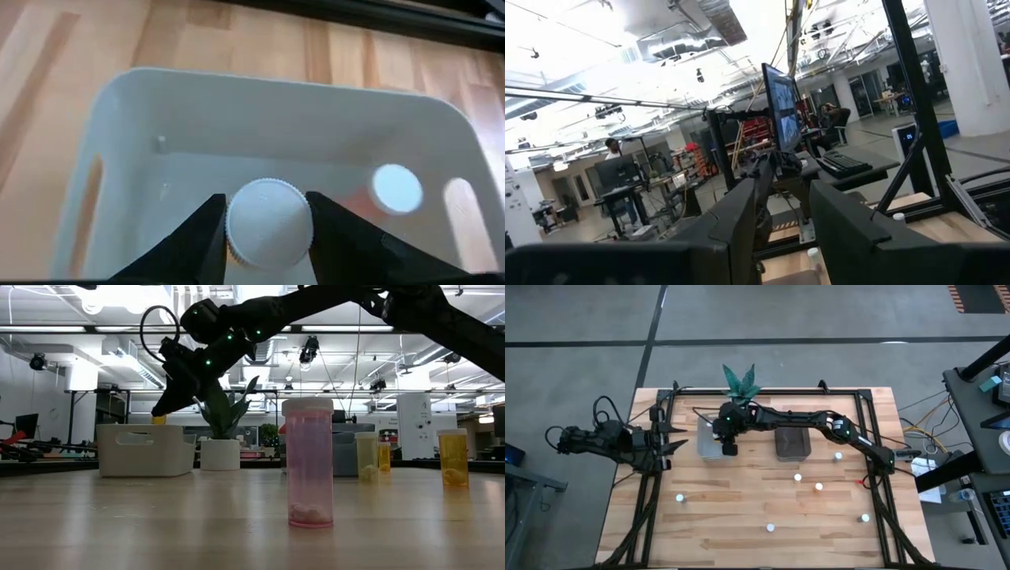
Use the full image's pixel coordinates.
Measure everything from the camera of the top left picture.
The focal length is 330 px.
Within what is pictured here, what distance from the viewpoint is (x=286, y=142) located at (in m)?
0.215

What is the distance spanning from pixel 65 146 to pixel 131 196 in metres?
0.062

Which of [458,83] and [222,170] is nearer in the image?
[222,170]

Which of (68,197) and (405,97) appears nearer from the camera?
(68,197)

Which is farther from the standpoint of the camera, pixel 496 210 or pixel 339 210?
pixel 496 210

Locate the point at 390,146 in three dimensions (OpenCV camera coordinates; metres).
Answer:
(0.088, 0.003, 0.215)

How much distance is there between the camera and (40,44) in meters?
0.252

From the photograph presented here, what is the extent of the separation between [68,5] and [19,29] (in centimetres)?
4.3

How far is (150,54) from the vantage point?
0.265m

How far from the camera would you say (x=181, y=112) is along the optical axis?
186 mm

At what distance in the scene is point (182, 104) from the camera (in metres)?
0.181

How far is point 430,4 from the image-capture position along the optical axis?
34.6 cm

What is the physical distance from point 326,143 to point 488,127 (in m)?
0.172

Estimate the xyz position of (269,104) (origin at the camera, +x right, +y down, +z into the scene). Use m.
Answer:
(0.009, -0.020, 0.183)

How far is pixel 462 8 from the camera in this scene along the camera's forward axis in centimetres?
34.6

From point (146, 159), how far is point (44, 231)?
0.073 m

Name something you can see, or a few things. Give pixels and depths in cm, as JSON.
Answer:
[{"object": "bottle", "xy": [268, 222], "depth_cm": 9.6}, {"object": "pale translucent plastic tub", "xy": [121, 104], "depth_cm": 16.0}]

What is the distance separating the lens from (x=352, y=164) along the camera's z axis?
0.784 ft
